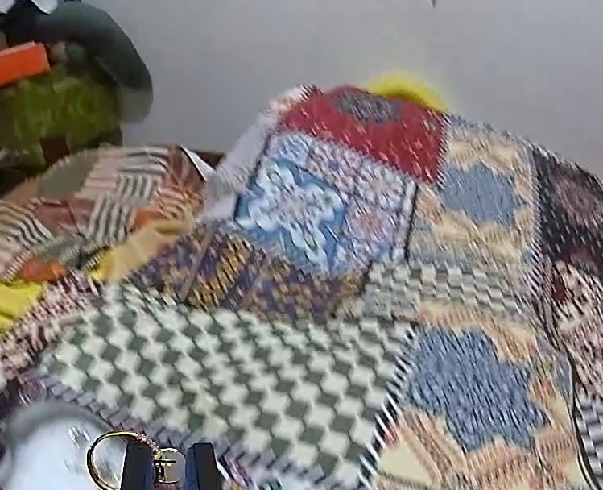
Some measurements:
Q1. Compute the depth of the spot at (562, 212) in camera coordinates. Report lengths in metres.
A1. 0.63

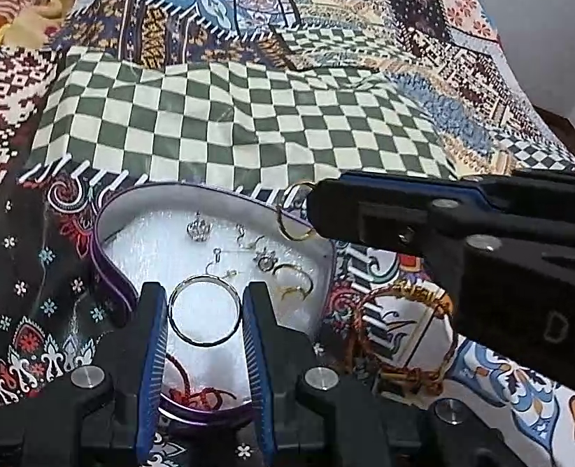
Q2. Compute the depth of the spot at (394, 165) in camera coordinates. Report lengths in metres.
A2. 0.25

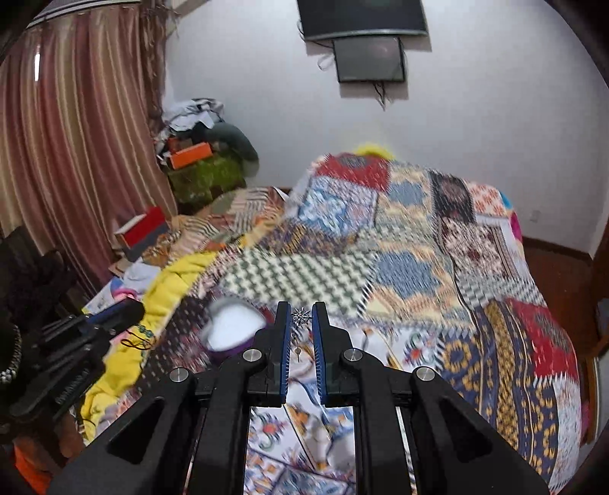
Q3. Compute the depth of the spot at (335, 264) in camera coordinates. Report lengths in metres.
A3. 0.40

